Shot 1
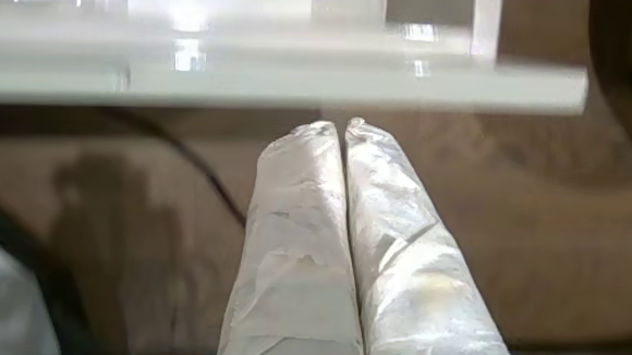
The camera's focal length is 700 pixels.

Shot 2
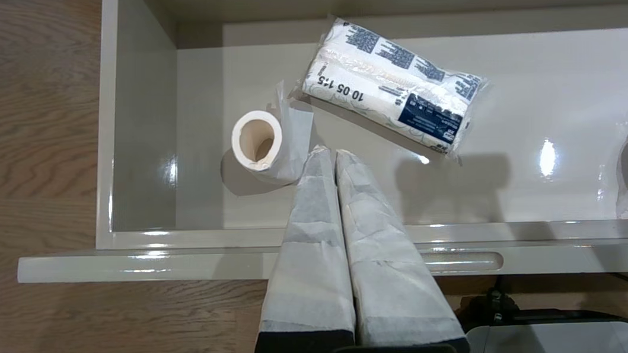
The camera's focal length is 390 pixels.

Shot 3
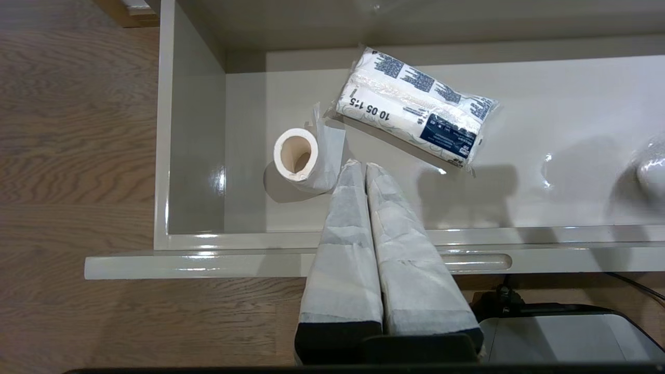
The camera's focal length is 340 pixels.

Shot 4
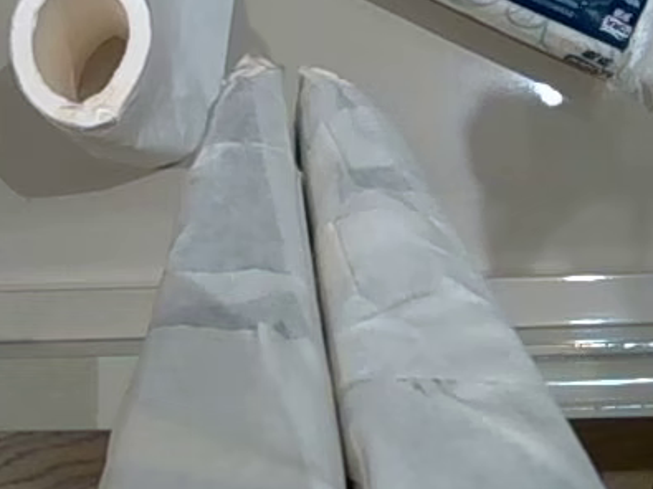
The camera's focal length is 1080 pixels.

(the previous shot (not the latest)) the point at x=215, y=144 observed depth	19 in
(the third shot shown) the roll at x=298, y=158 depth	17 in
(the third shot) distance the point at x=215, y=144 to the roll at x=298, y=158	5 in
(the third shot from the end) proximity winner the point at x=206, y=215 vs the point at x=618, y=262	the point at x=618, y=262
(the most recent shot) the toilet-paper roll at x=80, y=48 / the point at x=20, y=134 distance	3 in
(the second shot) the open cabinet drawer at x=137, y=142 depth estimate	15 in
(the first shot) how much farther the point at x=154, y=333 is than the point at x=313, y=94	25 in
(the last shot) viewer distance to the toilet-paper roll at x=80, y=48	16 in
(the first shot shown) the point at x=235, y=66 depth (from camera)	12 in
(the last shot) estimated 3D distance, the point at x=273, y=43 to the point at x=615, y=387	10 in
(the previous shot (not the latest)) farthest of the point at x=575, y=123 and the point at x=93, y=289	the point at x=93, y=289
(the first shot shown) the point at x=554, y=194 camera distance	42 in
